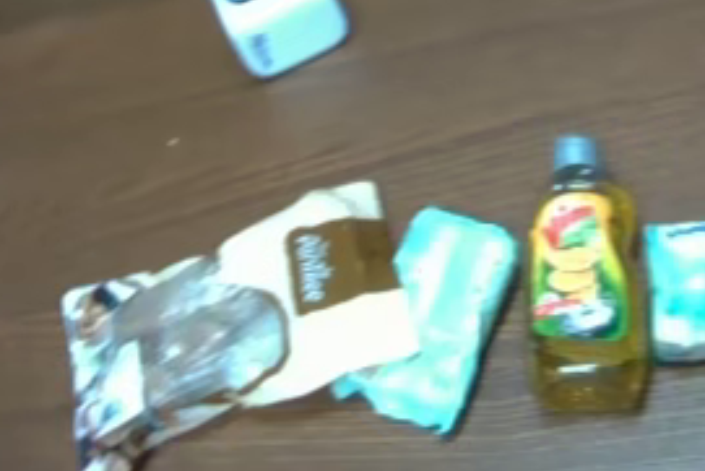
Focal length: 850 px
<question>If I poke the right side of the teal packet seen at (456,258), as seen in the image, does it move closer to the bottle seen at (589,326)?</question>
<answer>no</answer>
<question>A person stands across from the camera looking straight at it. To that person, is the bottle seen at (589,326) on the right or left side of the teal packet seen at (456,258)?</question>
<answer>left</answer>
